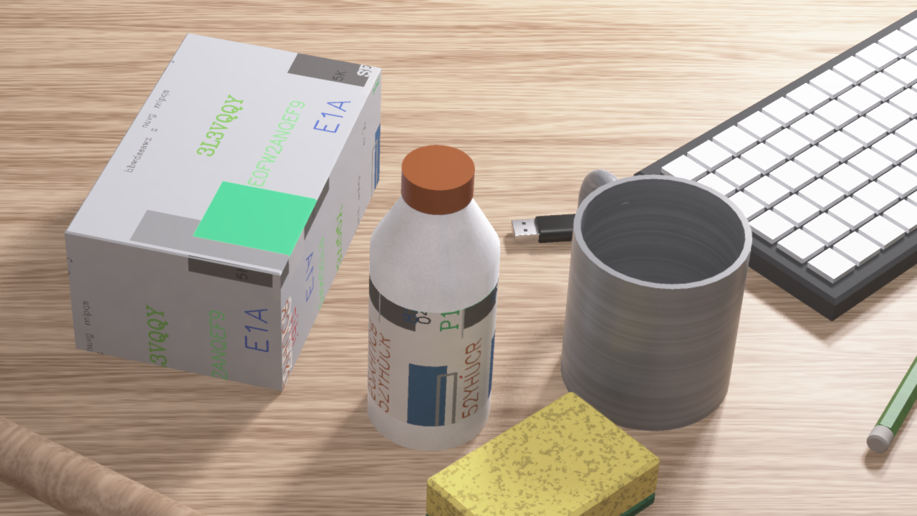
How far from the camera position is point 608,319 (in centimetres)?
96.3

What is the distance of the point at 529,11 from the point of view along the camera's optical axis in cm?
124.4

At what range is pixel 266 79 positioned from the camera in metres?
1.067

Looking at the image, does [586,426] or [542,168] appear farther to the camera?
[542,168]

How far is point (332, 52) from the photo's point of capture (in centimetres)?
120.7

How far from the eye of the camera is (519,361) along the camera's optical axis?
102.7 centimetres

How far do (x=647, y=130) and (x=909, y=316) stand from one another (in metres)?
0.181

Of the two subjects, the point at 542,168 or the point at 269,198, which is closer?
the point at 269,198

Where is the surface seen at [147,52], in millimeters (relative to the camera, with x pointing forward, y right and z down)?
(1201, -167, -110)

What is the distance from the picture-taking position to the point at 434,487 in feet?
3.046

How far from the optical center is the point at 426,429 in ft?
3.191

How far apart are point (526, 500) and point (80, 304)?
22.7cm

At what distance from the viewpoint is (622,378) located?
3.212 feet

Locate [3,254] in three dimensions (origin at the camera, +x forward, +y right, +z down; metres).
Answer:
(1.070, -0.218, -0.002)

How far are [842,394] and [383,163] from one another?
0.874 feet

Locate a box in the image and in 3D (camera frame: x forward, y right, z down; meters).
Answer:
[226, 211], at (0.991, -0.103, -0.020)

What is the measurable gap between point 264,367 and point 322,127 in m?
0.119

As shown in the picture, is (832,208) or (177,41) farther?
(177,41)
